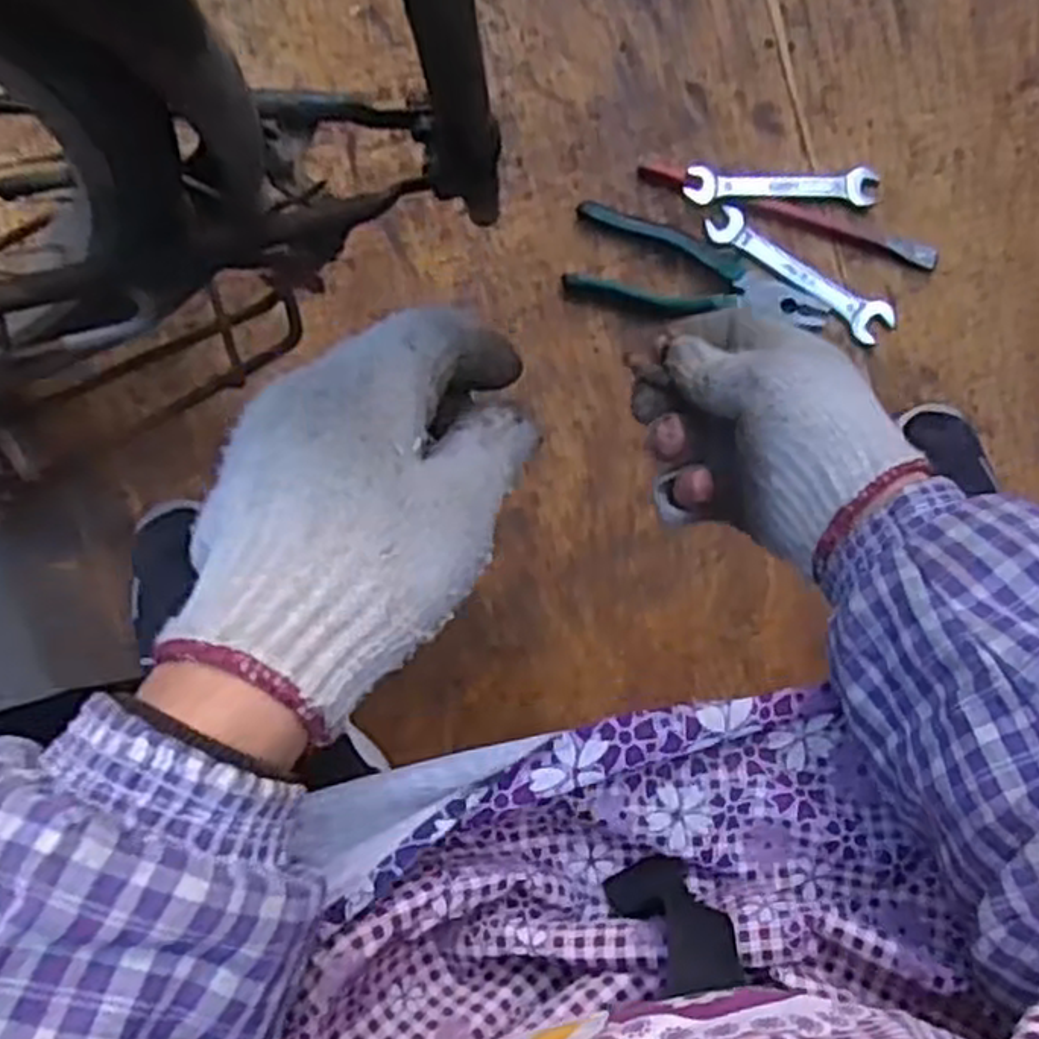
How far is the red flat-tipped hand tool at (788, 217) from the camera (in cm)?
78.5
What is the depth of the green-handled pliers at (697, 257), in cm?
78.1
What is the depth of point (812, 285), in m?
0.78
